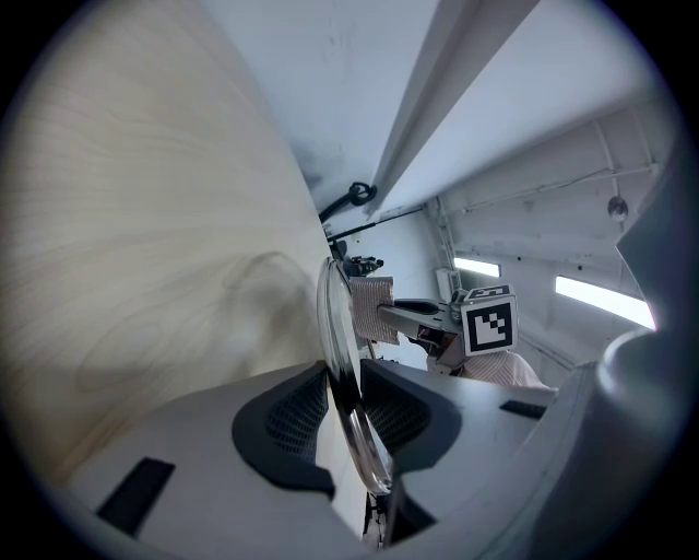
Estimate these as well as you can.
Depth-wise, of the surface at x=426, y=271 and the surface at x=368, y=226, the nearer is the surface at x=368, y=226.
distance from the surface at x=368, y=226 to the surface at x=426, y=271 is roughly 324.1 cm
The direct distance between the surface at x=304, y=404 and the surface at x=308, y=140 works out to 105.1 cm.
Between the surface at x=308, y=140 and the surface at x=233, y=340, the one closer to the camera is the surface at x=233, y=340.
